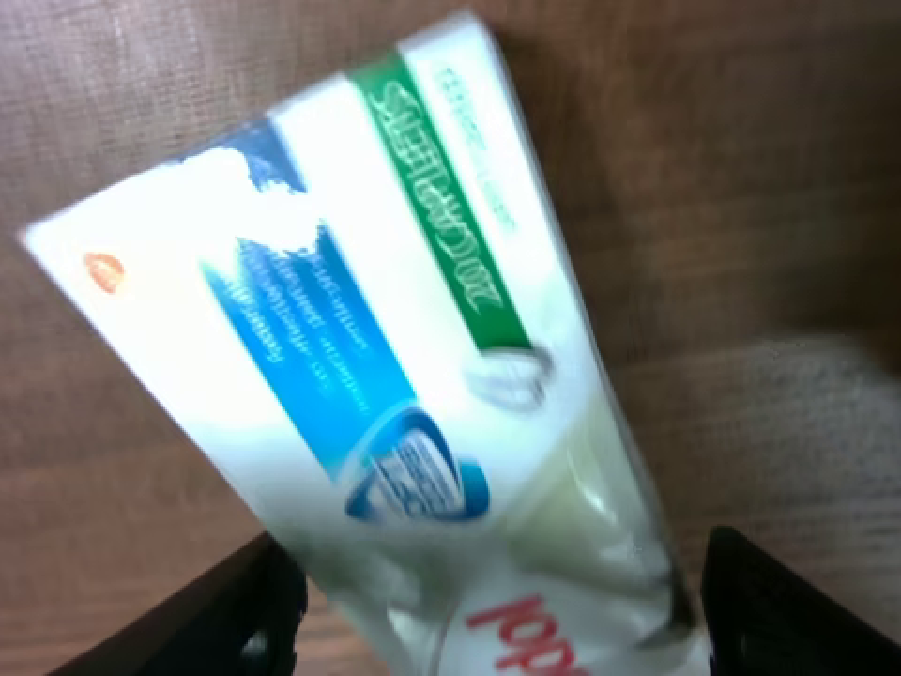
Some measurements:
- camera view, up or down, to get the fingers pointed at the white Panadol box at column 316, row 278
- Move up in the image.
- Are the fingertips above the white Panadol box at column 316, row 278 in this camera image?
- No.
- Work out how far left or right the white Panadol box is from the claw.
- 2.0 cm left to line up with the white Panadol box.
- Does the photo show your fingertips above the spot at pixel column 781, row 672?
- Yes.
